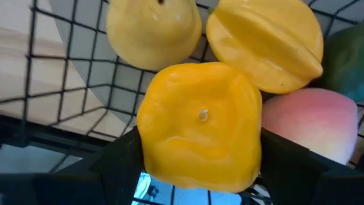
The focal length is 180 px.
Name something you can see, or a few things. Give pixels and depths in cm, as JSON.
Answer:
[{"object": "yellow pepper", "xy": [198, 133], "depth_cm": 9.2}, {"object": "yellow mango", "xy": [264, 42], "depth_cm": 13.6}, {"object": "yellow lemon", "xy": [153, 28], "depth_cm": 11.6}, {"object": "pink peach", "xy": [310, 125], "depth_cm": 13.0}]

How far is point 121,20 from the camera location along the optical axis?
0.121 m

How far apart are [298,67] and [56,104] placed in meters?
0.243

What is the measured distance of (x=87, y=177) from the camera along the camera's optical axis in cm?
4.7

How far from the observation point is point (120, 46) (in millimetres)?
139

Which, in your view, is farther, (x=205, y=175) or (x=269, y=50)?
(x=269, y=50)

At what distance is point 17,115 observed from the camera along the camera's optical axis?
210 mm

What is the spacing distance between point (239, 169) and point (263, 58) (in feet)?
0.317

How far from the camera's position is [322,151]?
0.127 metres

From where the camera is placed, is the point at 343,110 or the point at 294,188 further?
the point at 343,110

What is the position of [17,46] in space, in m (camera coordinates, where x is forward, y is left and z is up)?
(0.193, 0.173, 0.060)

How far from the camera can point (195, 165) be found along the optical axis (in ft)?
0.283

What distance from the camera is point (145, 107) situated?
0.091 meters

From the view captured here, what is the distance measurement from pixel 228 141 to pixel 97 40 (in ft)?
0.561

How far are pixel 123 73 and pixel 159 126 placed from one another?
0.126 metres

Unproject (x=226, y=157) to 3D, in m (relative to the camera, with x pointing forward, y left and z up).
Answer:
(0.085, -0.021, -0.025)

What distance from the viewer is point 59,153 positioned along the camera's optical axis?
217 mm

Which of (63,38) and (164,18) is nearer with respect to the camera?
(164,18)
